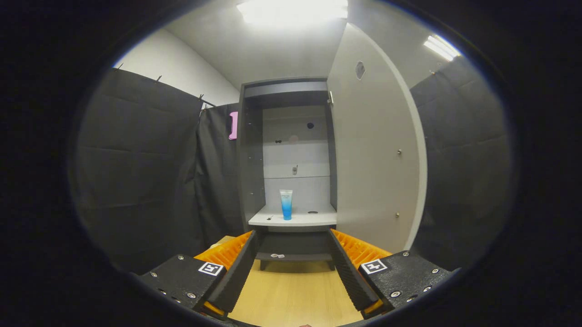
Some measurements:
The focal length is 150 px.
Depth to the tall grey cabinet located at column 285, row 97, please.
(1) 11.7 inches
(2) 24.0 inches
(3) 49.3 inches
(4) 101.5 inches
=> 2
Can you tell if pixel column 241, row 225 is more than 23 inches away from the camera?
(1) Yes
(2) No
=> 1
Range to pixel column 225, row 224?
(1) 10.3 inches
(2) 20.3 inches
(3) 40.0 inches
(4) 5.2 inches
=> 3
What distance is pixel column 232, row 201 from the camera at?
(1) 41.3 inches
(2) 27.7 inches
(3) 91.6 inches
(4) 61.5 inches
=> 1
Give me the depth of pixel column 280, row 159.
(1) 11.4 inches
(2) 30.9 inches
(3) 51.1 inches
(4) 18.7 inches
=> 2
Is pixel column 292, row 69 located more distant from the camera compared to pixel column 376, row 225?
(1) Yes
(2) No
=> 1
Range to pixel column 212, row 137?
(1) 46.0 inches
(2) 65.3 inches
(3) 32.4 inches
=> 1
